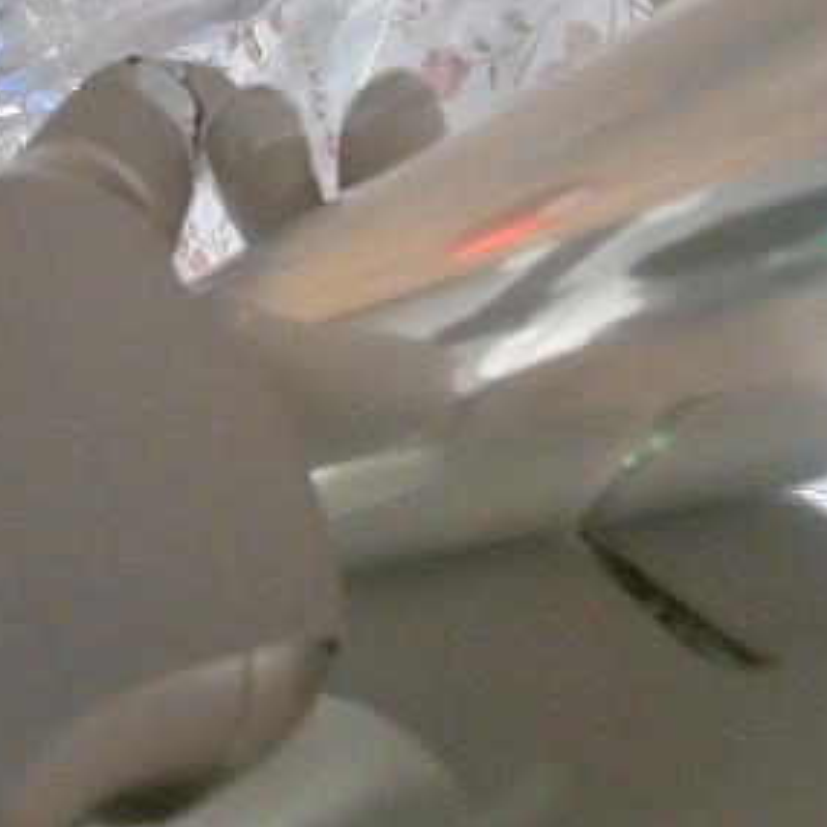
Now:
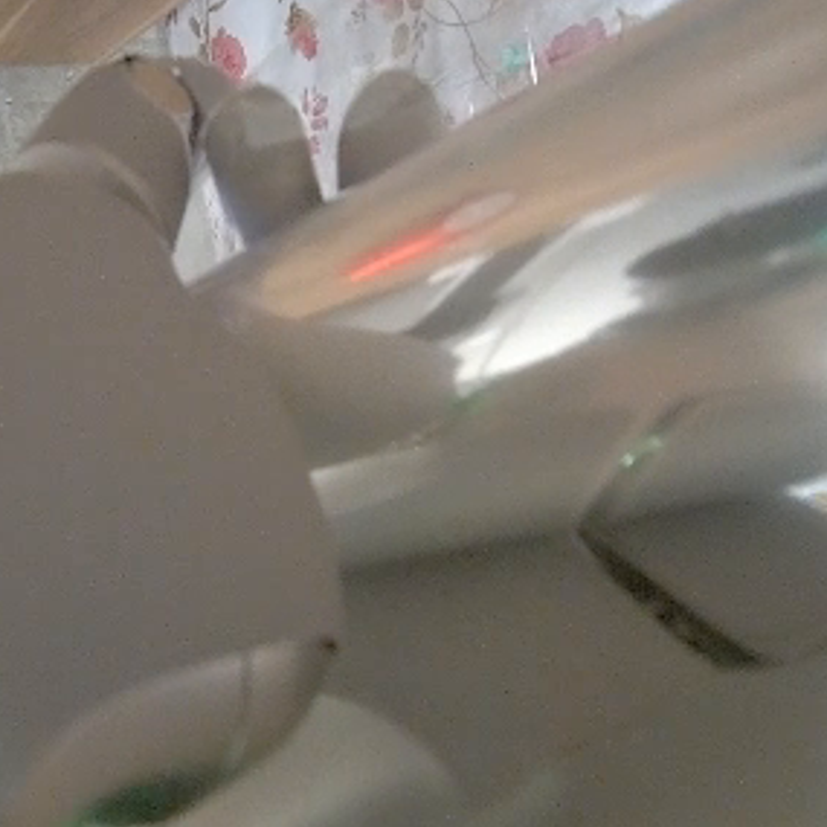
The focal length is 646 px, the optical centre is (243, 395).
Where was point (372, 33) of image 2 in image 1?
out of view
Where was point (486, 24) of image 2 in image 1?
out of view
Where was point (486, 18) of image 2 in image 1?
out of view
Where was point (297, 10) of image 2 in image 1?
out of view
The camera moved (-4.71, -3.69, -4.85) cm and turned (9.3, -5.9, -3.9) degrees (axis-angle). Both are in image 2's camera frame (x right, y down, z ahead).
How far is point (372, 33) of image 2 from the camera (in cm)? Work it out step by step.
In image 1: out of view, so can't triangulate
Estimated depth ~ 59.8 cm
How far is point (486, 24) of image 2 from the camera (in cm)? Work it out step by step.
In image 1: out of view, so can't triangulate
Estimated depth ~ 51.1 cm
